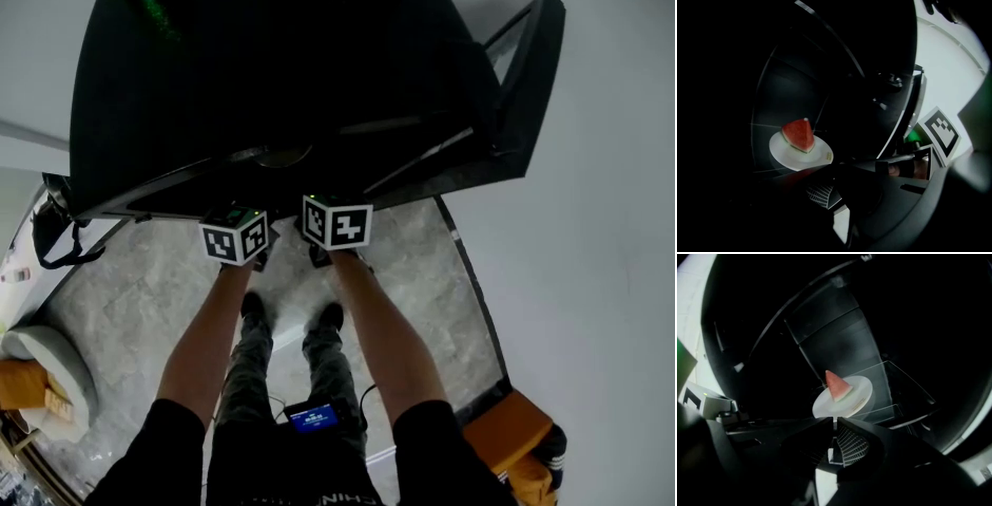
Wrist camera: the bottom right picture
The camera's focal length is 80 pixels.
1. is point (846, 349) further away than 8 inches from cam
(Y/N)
Y
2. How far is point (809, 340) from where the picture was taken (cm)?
Around 31.8 centimeters
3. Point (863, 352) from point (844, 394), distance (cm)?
Around 19.9 centimeters
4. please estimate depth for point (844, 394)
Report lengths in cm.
Around 19.0 centimeters
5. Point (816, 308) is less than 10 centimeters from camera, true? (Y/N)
N
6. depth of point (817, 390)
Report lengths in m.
Around 0.363 meters
